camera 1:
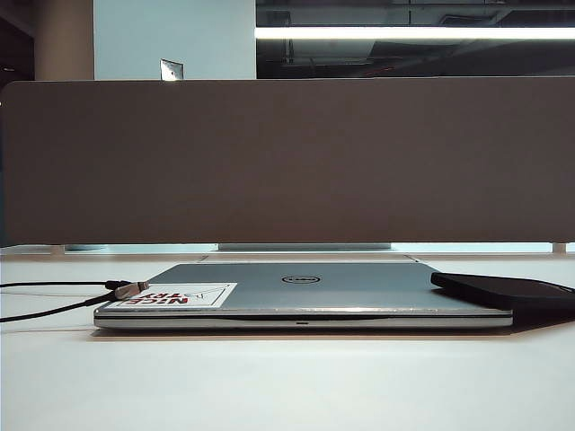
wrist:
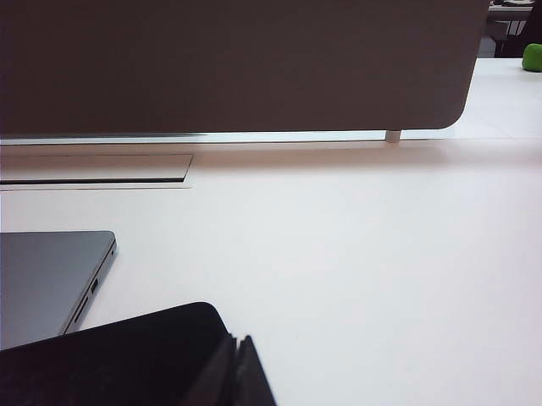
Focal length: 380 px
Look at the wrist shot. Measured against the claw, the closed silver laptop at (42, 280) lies left.
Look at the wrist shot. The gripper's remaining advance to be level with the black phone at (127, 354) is 3.8 in.
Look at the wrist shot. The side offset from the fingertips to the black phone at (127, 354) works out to 3.5 in left.
